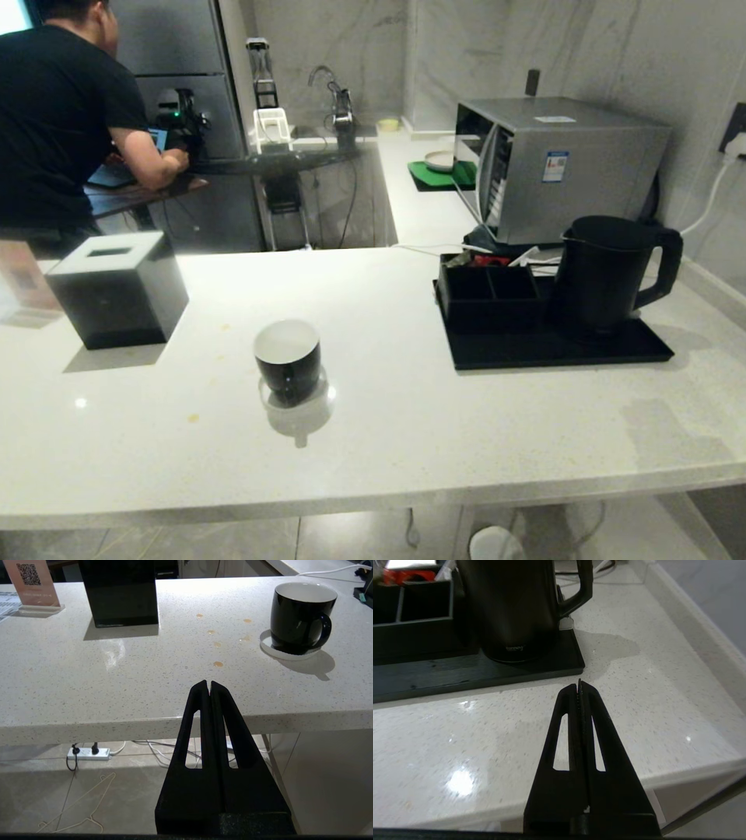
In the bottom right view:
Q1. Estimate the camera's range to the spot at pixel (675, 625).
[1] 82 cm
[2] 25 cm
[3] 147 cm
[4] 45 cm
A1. [4] 45 cm

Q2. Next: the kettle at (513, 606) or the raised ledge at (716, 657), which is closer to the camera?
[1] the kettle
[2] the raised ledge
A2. [1] the kettle

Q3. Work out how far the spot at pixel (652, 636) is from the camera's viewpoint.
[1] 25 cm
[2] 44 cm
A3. [2] 44 cm

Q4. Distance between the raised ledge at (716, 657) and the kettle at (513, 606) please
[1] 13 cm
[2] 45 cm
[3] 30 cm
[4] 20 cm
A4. [3] 30 cm

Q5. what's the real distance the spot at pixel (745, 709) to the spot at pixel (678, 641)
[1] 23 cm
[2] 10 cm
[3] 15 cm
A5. [3] 15 cm

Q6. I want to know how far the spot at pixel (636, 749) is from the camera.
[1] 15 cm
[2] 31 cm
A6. [2] 31 cm

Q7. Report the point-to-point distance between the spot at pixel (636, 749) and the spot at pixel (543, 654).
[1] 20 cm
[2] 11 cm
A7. [1] 20 cm

